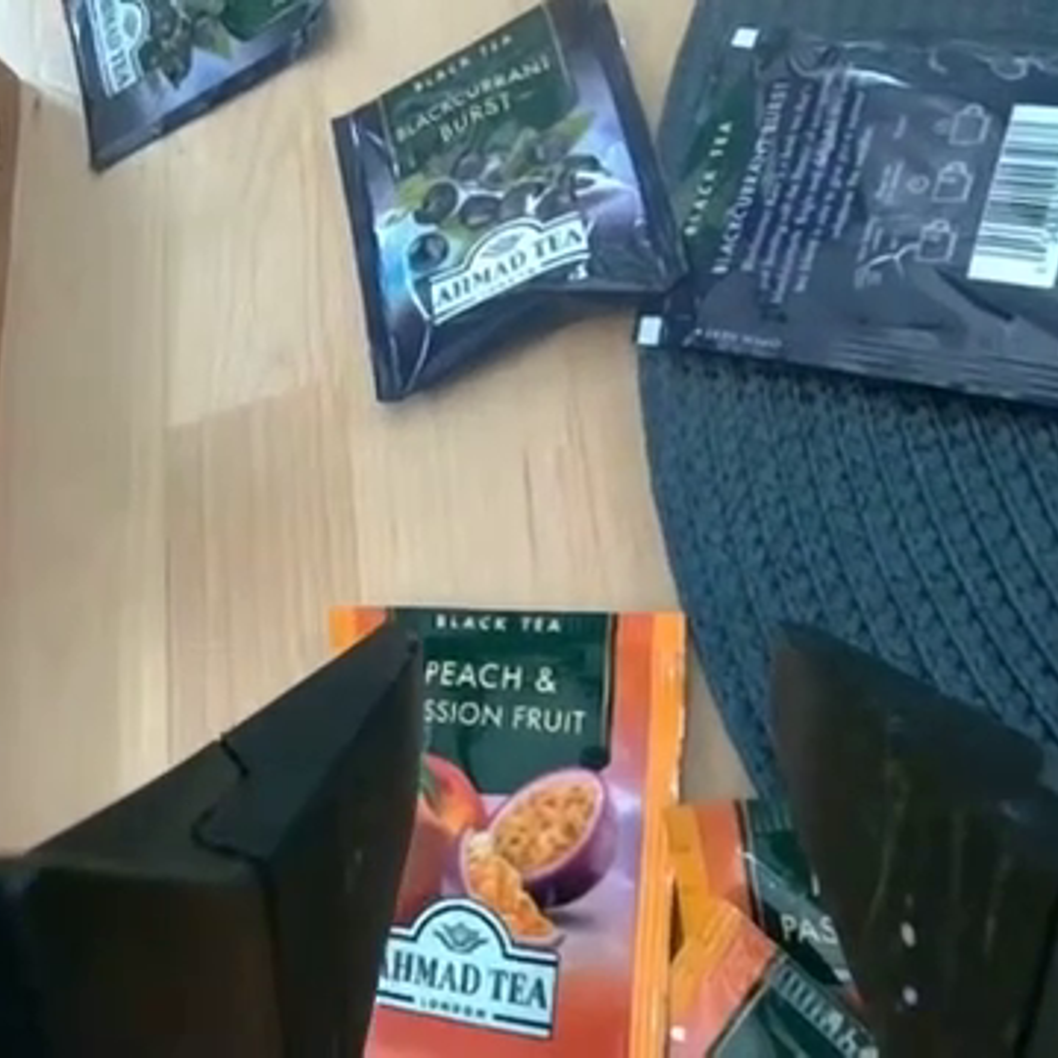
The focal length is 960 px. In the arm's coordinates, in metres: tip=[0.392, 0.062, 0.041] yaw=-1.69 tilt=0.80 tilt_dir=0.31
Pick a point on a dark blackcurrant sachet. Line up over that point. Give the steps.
Dark blackcurrant sachet: pixel (495, 216)
Going straight down, the gripper lands at: (695, 738)
Gap right in the image ≈ -0.031 m
Gap up in the image ≈ 0.102 m
Image right, in the arm's axes = (cos(yaw), sin(yaw)) = (cos(-1.69), sin(-1.69)) = (-0.119, -0.993)
Image up, in the arm's axes = (-sin(yaw), cos(yaw)) = (0.993, -0.119)
Move = gap right × image right + gap up × image up = -0.031 × (-0.119, -0.993) + 0.102 × (0.993, -0.119) = (0.105, 0.019) m
New position = tip + move = (0.392, 0.062) + (0.105, 0.019) = (0.497, 0.081) m
Distance to move = √(0.105² + 0.019²) = 0.107 m
Lined up to begin with (within 0.02 m)? 0.107 ≥ 0.02, so no
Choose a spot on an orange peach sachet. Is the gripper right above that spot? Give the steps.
Orange peach sachet: pixel (504, 839)
Going straight down, the gripper lands at: (695, 738)
Gap right in the image ≈ -0.031 m
Gap up in the image ≈ -0.015 m
Image right, in the arm's axes = (cos(yaw), sin(yaw)) = (cos(-1.69), sin(-1.69)) = (-0.119, -0.993)
Image up, in the arm's axes = (-sin(yaw), cos(yaw)) = (0.993, -0.119)
Move = gap right × image right + gap up × image up = -0.031 × (-0.119, -0.993) + (-0.015) × (0.993, -0.119) = (-0.011, 0.033) m
New position = tip + move = (0.392, 0.062) + (-0.011, 0.033) = (0.381, 0.095) m
Distance to move = √((-0.011)² + 0.033²) = 0.035 m
Lined up (within 0.02 m)? 0.035 ≥ 0.02, so no
